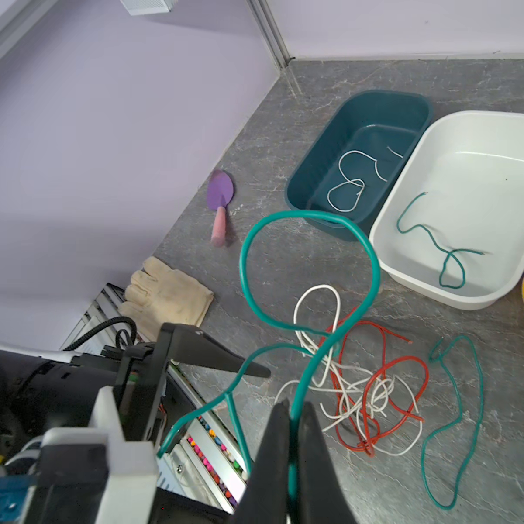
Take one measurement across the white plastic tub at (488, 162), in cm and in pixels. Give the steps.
Physical size ~ 25.0 cm
Edge pixels: (427, 296), (508, 112)
Size in pixels = sqrt((508 - 427)**2 + (296 - 112)**2) = 201 px
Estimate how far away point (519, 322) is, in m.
0.33
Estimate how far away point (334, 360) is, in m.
0.40
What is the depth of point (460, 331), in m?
0.35
